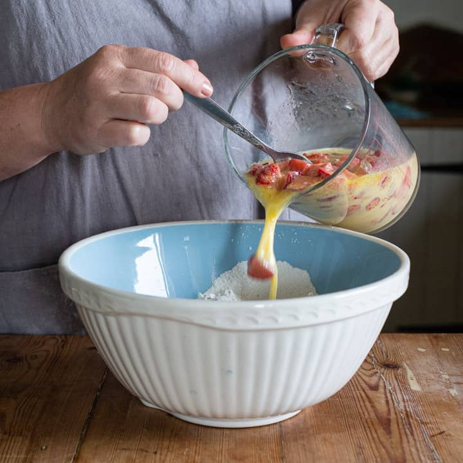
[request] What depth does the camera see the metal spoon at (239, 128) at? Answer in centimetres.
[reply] Close to 85.1 cm.
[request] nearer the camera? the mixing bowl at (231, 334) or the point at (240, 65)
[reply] The mixing bowl at (231, 334) sits closer.
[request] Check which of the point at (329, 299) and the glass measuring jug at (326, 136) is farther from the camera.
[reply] I think the glass measuring jug at (326, 136).
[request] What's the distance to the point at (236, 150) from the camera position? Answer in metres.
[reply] Close to 0.935 m.
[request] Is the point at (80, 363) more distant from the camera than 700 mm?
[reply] Yes
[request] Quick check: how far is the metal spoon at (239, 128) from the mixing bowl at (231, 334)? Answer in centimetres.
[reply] About 20.8 cm.
